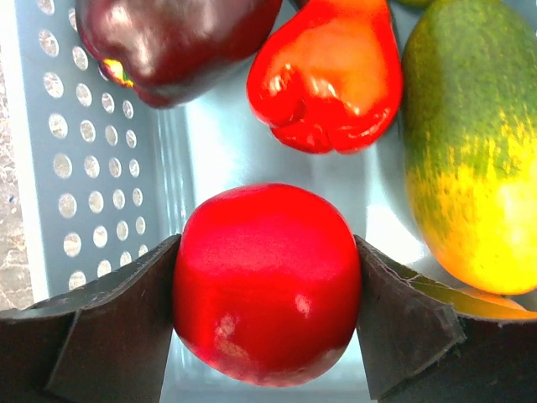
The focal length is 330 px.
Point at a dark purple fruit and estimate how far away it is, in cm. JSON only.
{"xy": [168, 37], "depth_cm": 11.6}
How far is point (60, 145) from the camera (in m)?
0.119
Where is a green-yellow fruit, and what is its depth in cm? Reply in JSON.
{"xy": [470, 143], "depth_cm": 11.3}
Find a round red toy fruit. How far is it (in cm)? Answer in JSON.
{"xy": [267, 281], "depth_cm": 10.0}
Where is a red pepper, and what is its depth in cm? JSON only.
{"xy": [327, 75], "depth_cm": 12.1}
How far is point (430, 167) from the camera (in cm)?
12.5
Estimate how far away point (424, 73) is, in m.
0.124
